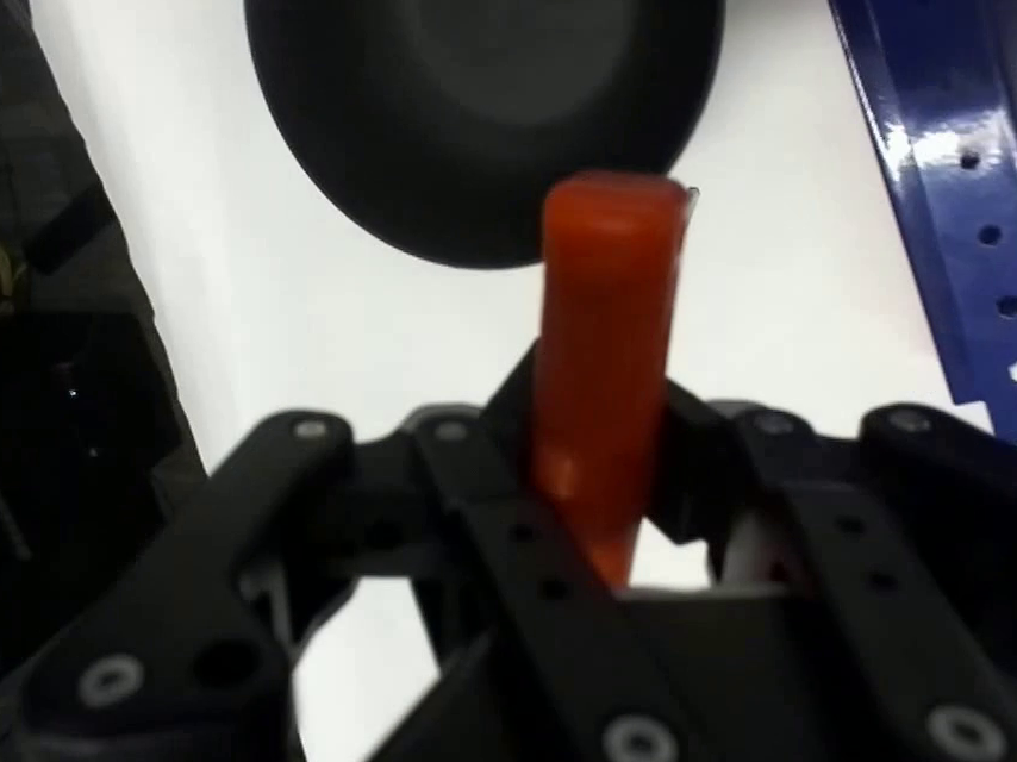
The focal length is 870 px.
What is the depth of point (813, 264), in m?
0.340
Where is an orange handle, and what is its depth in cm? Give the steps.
Location: (605, 351)
Edge pixels: (532, 370), (666, 386)
Size in pixels = √((666 − 532)² + (386 − 370)²) = 135 px
True size ≈ 2.1 cm
Depth = focal length × true size ÷ size in pixels = 870 × 2.1 ÷ 135 = 13.5 cm
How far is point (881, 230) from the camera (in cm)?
32.1
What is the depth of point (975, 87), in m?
0.248
